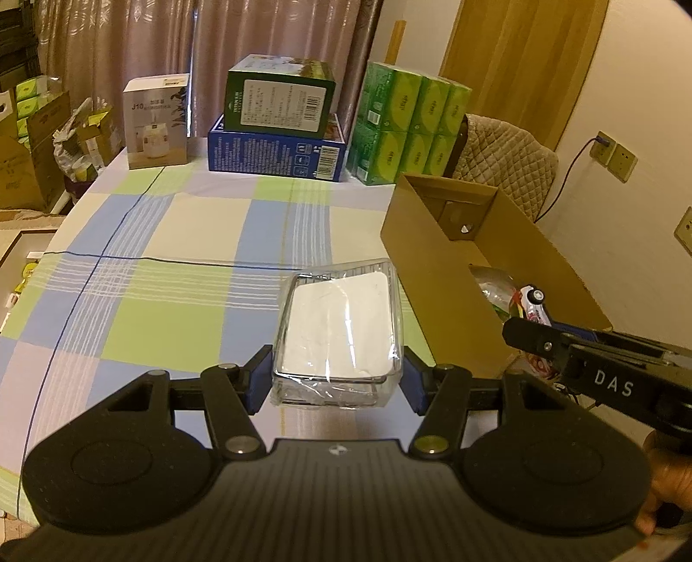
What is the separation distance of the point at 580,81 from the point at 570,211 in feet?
1.460

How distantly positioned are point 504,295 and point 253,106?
21.01 inches

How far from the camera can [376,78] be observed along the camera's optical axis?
0.564 m

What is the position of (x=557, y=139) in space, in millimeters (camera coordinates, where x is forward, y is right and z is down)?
(830, 735, -450)

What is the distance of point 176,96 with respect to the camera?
50.6cm

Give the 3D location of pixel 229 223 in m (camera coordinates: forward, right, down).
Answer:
(0.513, -0.180, -0.084)

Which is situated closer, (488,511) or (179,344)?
(488,511)

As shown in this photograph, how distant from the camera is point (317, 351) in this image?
14.0 centimetres

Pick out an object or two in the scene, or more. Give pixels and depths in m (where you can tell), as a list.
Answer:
- clear plastic-wrapped container (339,333)
- checked desk (173,268): 0.420 m

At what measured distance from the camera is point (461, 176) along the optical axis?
834 millimetres

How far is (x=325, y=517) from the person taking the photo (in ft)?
0.136

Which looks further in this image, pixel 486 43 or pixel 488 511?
pixel 486 43

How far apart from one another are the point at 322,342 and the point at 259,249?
0.366m

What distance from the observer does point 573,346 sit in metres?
0.116

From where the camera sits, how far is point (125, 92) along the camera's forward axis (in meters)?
0.453

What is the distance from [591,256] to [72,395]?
1179mm

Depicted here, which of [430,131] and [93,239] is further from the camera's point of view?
[430,131]

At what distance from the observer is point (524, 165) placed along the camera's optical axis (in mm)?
836
